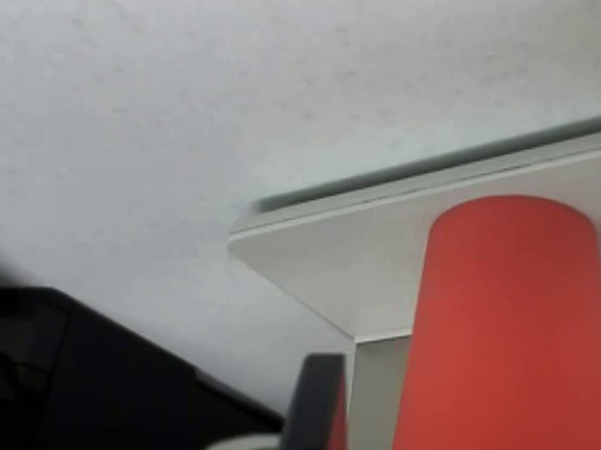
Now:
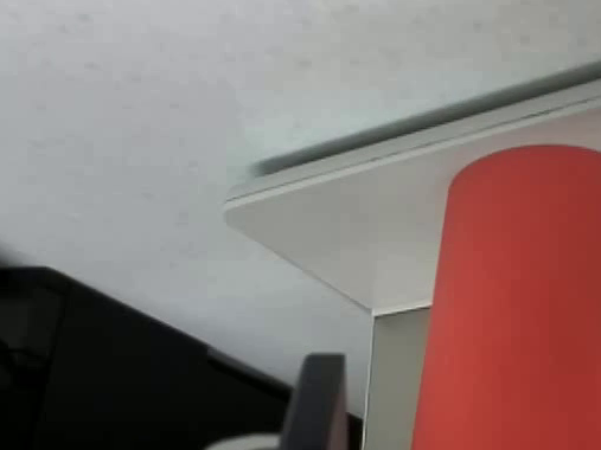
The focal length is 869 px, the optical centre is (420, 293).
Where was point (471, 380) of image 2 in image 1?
[444, 396]
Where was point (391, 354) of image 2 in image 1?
[371, 379]
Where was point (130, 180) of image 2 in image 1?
[141, 211]
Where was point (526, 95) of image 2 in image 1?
[500, 151]
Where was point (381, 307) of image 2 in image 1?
[363, 335]
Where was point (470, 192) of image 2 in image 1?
[448, 234]
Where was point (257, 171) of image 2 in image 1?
[259, 207]
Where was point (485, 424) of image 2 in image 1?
[455, 433]
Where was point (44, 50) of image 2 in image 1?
[78, 95]
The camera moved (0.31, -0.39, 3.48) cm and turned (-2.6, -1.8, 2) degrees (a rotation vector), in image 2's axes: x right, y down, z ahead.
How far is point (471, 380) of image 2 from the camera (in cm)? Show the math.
In image 1: (444, 396)
Lens distortion: small
With the camera's turn undone = (444, 396) rotated by (2.6, 1.8, -2) degrees = (474, 355)
Disparity in y = 355 − 380 = -25 px
Pixels from centre = 355 − 293 = 62 px
Depth = (focal length × move down − pixels from centre × move ahead) / disparity = (869 × (-0.39) − 62 × 3.48) / (-25) = (-338.91 − 215.76) / (-25) = -554.67 / (-25) = 22.2 cm
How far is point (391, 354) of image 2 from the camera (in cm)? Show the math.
In image 1: (371, 379)
Lens distortion: small
With the camera's turn undone = (371, 379) rotated by (2.6, 1.8, -2) degrees = (401, 340)
Disparity in y = 340 − 354 = -14 px
Pixels from centre = 340 − 293 = 47 px
Depth = (focal length × move down − pixels from centre × move ahead) / disparity = (869 × (-0.39) − 47 × 3.48) / (-14) = (-338.91 − 163.56) / (-14) = -502.47 / (-14) = 35.9 cm
